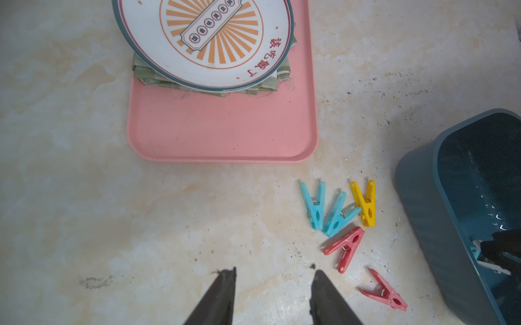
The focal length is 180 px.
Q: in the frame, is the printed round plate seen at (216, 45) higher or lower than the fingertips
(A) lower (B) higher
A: B
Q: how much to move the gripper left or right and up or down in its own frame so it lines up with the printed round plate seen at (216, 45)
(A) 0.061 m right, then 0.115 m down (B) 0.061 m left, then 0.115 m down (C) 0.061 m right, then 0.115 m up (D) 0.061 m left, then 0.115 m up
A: D
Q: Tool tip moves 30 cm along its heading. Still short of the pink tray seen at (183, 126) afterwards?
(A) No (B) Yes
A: A
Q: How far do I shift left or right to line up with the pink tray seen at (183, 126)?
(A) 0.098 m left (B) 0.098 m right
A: A
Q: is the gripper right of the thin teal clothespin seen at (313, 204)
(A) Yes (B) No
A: B
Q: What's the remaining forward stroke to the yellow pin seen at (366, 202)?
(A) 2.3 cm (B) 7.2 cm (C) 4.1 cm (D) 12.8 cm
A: D
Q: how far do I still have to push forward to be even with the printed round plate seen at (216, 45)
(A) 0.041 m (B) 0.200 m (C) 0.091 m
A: B
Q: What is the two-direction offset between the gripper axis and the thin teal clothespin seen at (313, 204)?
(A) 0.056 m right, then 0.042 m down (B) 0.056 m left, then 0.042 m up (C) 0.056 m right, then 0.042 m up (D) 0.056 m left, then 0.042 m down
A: A
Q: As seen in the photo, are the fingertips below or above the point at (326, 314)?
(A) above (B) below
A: A
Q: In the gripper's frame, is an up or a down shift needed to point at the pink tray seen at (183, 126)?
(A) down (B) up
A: B
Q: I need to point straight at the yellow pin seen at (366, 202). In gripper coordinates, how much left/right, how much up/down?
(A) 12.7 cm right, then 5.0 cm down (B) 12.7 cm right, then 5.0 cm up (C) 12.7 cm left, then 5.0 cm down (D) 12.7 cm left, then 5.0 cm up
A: A
